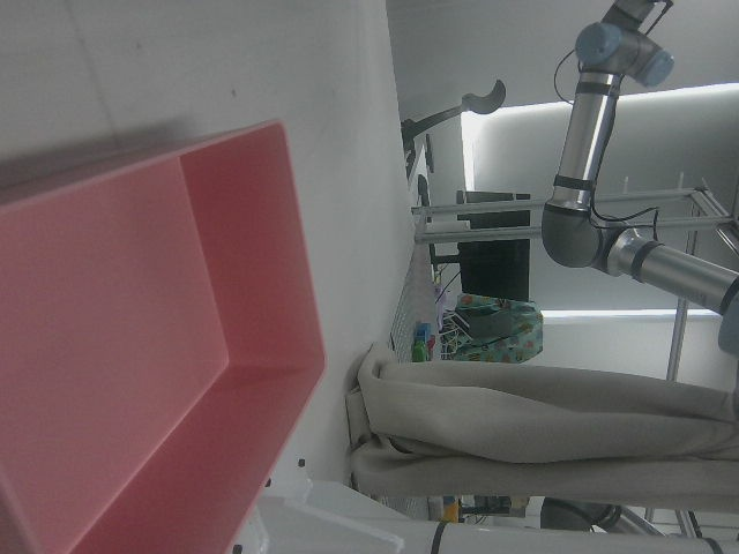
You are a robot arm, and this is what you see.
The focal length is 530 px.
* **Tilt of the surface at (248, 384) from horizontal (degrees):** 88
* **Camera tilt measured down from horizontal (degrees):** 14
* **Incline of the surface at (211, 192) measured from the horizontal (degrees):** 89
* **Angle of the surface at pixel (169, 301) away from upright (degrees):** 89
